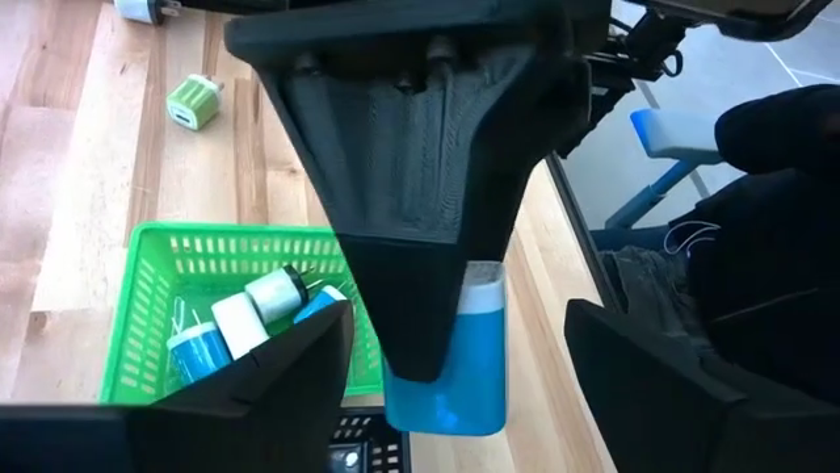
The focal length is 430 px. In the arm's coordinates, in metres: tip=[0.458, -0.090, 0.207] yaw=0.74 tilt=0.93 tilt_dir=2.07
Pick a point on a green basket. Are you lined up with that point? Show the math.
Green basket: pixel (156, 302)
Going straight down, the gripper lands at: (463, 314)
Offset right in the picture ≈ -0.128 m
Offset up in the picture ≈ 0.066 m
Picture right, in the arm's axes = (cos(yaw), sin(yaw)) = (cos(0.74), sin(0.74)) = (0.738, 0.674)
Picture up, in the arm's axes = (-sin(yaw), cos(yaw)) = (-0.674, 0.738)
Move = offset right × picture right + offset up × picture up = -0.128 × (0.738, 0.674) + 0.066 × (-0.674, 0.738) = (-0.139, -0.038) m
Goal = tip + move = (0.458, -0.090) + (-0.139, -0.038) = (0.319, -0.128) m
Length of the move = √((-0.139)² + (-0.038)²) = 0.144 m
Lined up (within 0.02 m)? 0.144 ≥ 0.02, so no
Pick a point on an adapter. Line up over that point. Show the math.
Adapter: pixel (467, 354)
Going straight down, the gripper lands at: (463, 314)
Offset right in the picture ≈ -0.002 m
Offset up in the picture ≈ -0.011 m
Picture right, in the arm's axes = (cos(yaw), sin(yaw)) = (cos(0.74), sin(0.74)) = (0.738, 0.674)
Picture up, in the arm's axes = (-sin(yaw), cos(yaw)) = (-0.674, 0.738)
Move = offset right × picture right + offset up × picture up = -0.002 × (0.738, 0.674) + (-0.011) × (-0.674, 0.738) = (0.006, -0.009) m
Goal = tip + move = (0.458, -0.090) + (0.006, -0.009) = (0.464, -0.099) m
Length of the move = √(0.006² + (-0.009)²) = 0.011 m
Lined up before the move (within 0.02 m)? 0.011 < 0.02, so yes
